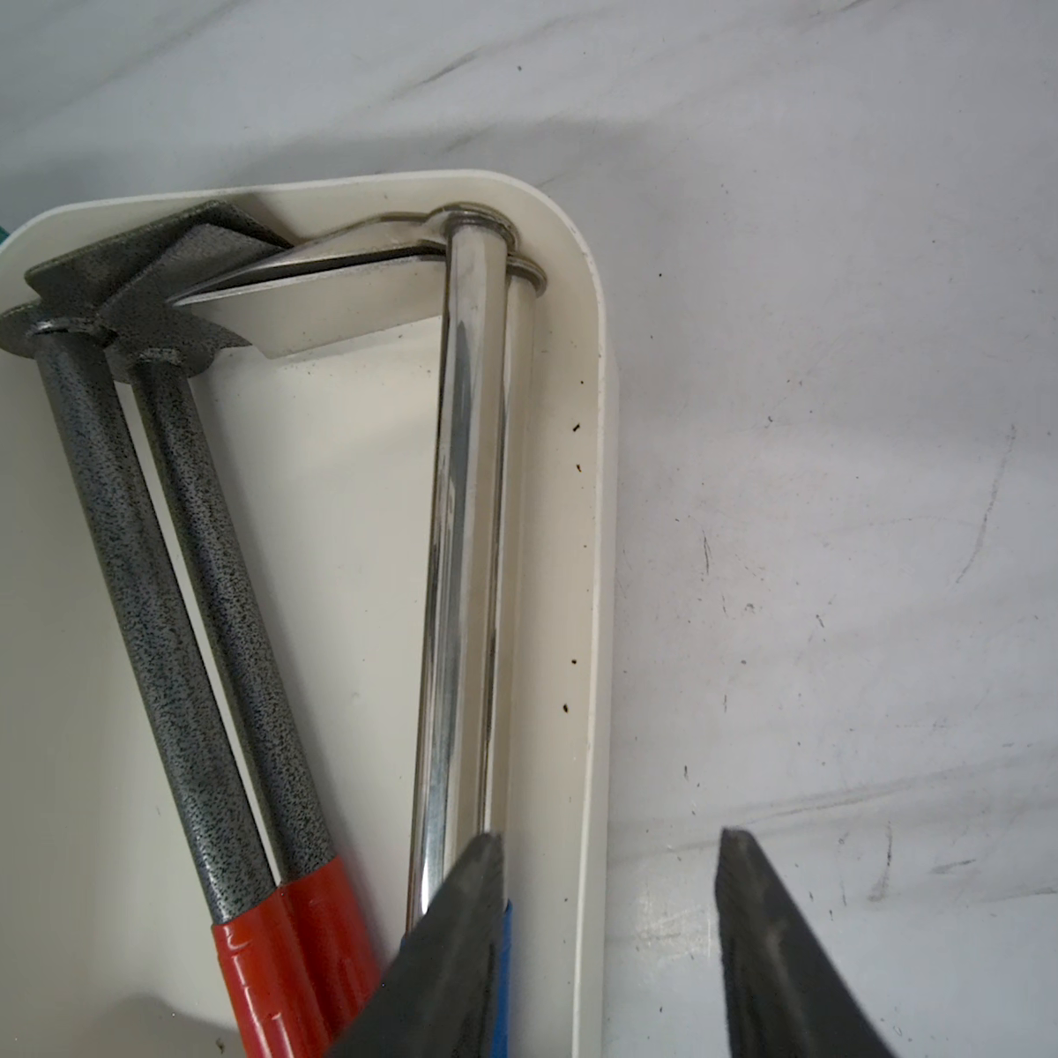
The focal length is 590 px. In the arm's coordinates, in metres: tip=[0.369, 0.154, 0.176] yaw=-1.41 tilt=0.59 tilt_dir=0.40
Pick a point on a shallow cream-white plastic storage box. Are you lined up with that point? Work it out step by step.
Shallow cream-white plastic storage box: at (60, 920)
Where the gripper would land: (672, 702)
Gap right in the image ~ -0.270 m
Gap up in the image ~ -0.094 m
Image right, in the arm's axes = (cos(yaw), sin(yaw)) = (cos(-1.41), sin(-1.41)) = (0.160, -0.987)
Image up, in the arm's axes = (-sin(yaw), cos(yaw)) = (0.987, 0.160)
Move = gap right * image right + gap up * image up = -0.270 * (0.160, -0.987) + (-0.094) * (0.987, 0.160) = (-0.136, 0.251) m
New position = tip + move = (0.369, 0.154) + (-0.136, 0.251) = (0.233, 0.405) m
Length of the move = sqrt((-0.136)**2 + 0.251**2) = 0.285 m
Lined up (within 0.02 m)? 0.285 >= 0.02, so no
